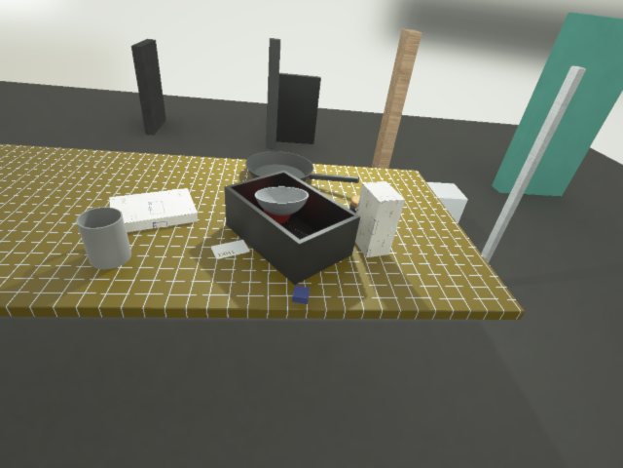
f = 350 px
Where along the depth axis is the card seen at (x=230, y=249), counting from the camera? Measure in m. No need to be exact. 0.90m
Where along the depth axis is the bowl seen at (x=281, y=197), counting from the camera? Measure in m. No need to be exact. 0.97m
Where along the depth axis is the block seen at (x=301, y=294), counting from the camera? Measure in m. No need to be exact. 0.77m
